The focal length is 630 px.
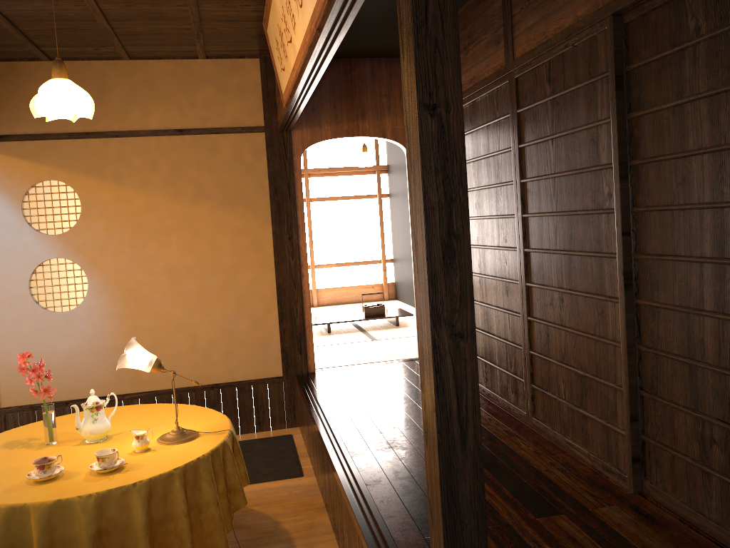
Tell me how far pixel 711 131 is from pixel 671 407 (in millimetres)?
1058

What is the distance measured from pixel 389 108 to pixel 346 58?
55 cm

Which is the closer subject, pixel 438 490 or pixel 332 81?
pixel 438 490

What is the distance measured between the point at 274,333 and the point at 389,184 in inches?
192

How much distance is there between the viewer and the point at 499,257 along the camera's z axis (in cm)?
391

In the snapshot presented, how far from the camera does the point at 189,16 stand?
4027 mm

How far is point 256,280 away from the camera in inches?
203

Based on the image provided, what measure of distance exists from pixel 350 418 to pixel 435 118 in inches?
115

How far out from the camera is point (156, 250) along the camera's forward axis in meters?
4.99

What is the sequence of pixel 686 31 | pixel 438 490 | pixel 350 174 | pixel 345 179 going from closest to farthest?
pixel 438 490
pixel 686 31
pixel 350 174
pixel 345 179

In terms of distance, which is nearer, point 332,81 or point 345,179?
point 332,81

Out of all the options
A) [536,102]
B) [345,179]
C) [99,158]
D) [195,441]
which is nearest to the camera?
[195,441]

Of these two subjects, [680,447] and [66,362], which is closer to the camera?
[680,447]

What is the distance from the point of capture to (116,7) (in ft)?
12.4

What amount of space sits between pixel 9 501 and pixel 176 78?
346 cm

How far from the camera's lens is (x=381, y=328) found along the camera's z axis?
722 centimetres

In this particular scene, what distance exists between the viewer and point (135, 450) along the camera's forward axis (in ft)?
9.47

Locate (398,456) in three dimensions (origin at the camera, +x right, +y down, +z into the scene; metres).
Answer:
(0.17, 1.04, 3.29)

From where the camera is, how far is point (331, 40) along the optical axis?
273 centimetres

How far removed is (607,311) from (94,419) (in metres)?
2.44

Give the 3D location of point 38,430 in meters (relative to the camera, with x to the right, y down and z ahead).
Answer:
(-1.70, 0.91, 3.29)

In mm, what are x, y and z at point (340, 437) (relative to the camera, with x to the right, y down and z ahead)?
(-141, 1045, 3629)

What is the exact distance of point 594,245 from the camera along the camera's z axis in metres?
2.86
